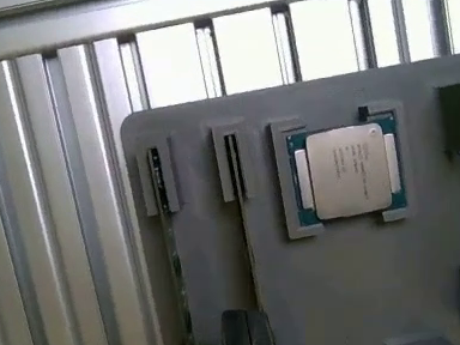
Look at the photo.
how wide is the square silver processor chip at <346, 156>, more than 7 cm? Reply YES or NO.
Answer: NO
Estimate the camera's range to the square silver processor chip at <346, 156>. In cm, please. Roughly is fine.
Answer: ~23 cm
